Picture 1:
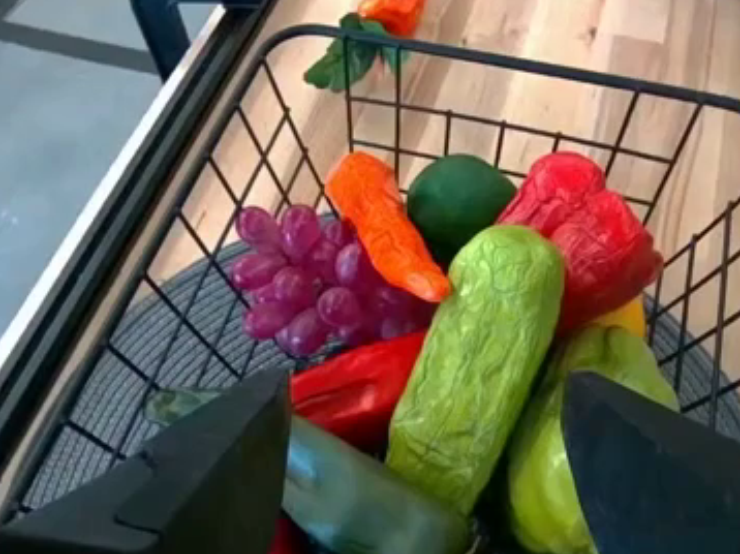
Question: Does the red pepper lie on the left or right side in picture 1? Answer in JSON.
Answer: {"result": "right"}

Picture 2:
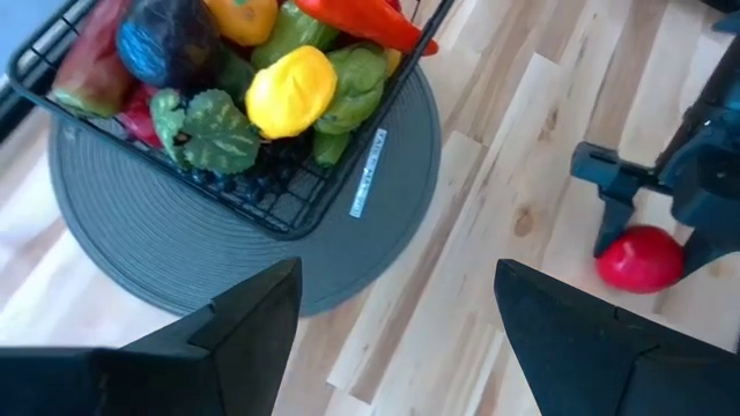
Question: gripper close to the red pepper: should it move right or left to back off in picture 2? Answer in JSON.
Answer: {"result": "right"}

